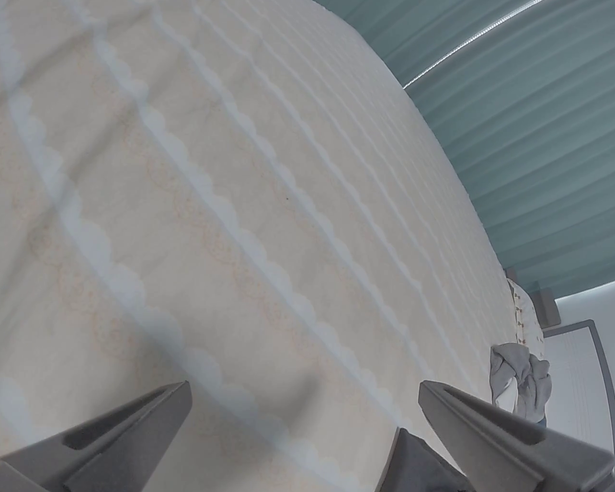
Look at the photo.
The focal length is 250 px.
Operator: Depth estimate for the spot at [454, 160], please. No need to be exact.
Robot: 132 cm.
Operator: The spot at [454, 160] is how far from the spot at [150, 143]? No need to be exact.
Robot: 159 cm.
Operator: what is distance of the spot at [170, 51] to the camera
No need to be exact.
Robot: 17 cm.
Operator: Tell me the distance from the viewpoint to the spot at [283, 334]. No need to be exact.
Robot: 15 cm.
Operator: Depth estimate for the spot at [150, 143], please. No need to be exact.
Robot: 14 cm.
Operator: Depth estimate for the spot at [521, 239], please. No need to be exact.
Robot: 129 cm.
